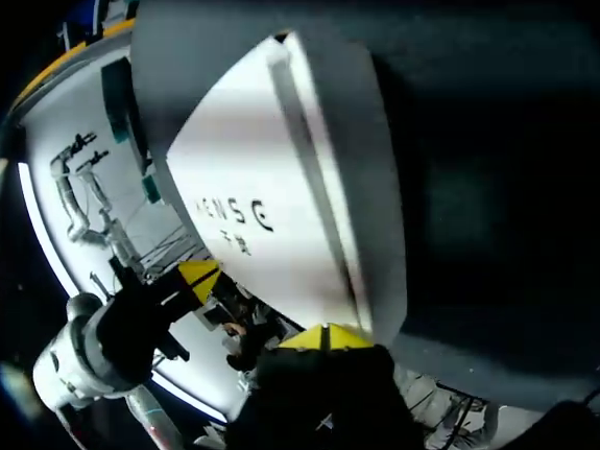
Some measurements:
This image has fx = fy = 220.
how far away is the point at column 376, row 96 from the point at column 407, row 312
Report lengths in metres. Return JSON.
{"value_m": 0.117}
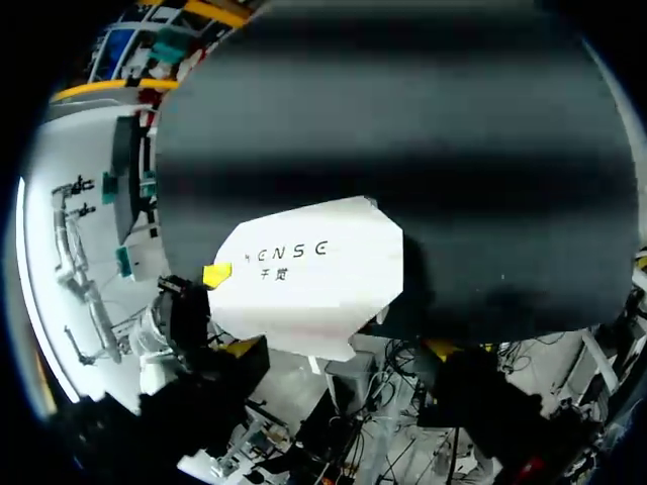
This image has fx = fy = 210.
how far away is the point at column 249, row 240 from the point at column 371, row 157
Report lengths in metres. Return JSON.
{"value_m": 0.192}
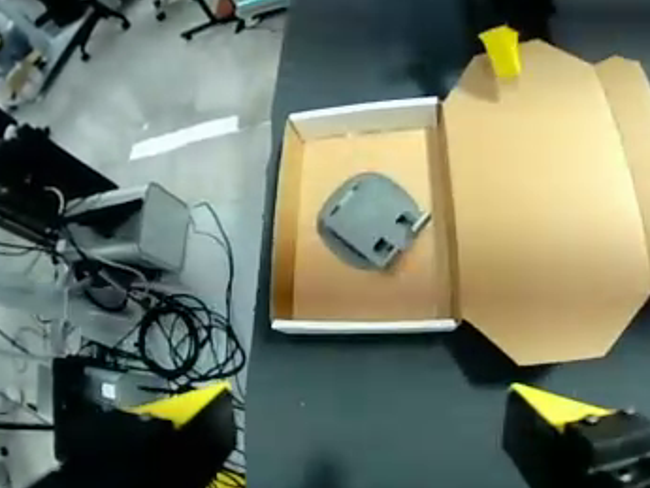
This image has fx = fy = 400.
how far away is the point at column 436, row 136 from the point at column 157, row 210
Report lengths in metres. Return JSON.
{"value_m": 0.954}
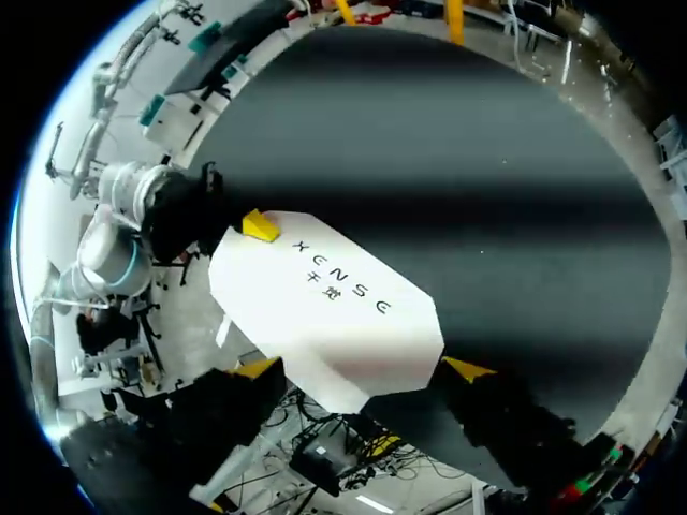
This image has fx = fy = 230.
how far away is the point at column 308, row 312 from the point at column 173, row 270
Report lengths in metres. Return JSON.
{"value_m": 2.322}
